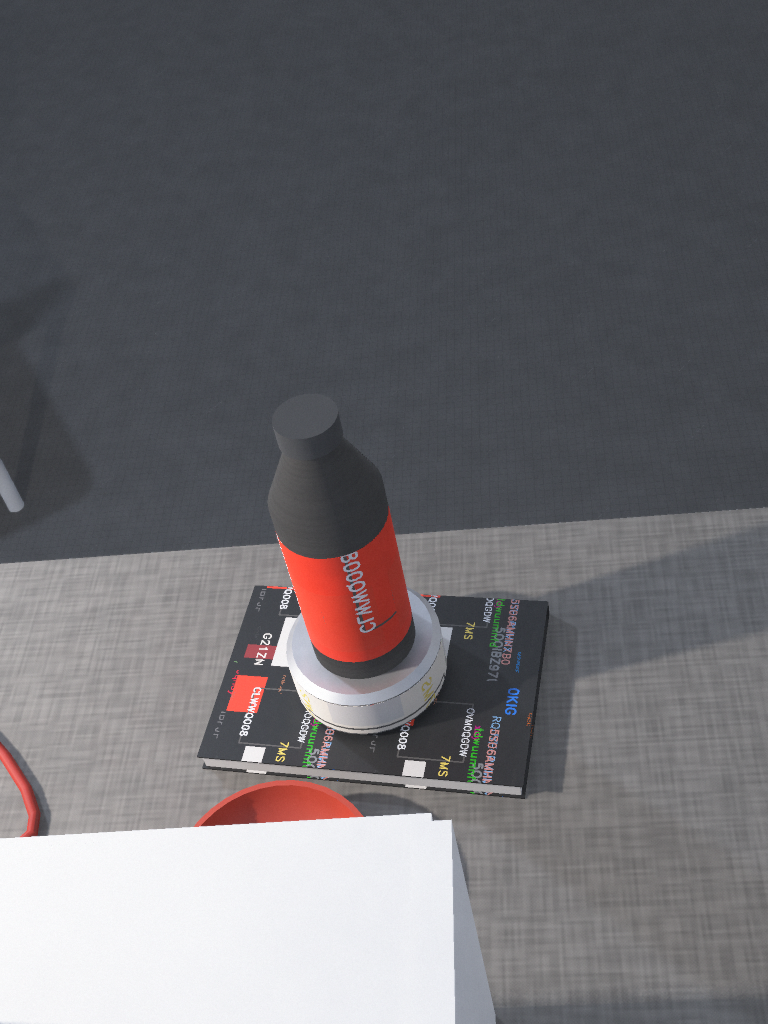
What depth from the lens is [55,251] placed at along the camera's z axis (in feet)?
9.034

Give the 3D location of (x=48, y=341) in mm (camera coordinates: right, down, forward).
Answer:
(-684, -348, 2522)

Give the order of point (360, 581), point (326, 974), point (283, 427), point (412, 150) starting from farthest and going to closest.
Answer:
1. point (412, 150)
2. point (360, 581)
3. point (283, 427)
4. point (326, 974)

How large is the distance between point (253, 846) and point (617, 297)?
2024 mm

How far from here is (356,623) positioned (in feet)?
2.014

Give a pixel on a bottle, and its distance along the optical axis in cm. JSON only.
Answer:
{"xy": [338, 543], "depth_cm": 57.2}

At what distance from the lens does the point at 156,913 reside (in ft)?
1.414

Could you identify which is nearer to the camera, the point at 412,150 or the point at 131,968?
the point at 131,968

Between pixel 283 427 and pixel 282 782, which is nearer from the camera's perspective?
pixel 283 427

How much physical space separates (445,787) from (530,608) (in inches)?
4.67

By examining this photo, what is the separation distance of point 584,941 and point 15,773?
1.062 ft

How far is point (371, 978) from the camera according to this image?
403 millimetres

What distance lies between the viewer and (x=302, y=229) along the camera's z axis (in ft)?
8.733

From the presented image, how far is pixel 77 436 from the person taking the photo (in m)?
2.299

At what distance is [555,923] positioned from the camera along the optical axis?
590 millimetres

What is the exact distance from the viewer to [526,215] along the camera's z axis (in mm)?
2569

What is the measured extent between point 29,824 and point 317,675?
17.6 cm

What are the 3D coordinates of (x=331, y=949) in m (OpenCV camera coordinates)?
(-0.018, 0.146, 0.412)
